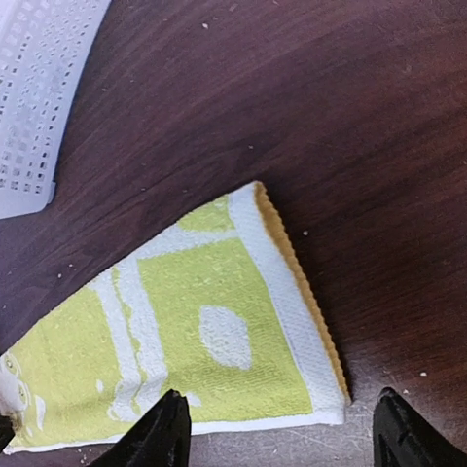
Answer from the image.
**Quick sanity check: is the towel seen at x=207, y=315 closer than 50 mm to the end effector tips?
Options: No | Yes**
No

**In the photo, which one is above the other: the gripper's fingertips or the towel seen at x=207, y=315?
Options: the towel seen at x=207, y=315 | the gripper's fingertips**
the towel seen at x=207, y=315

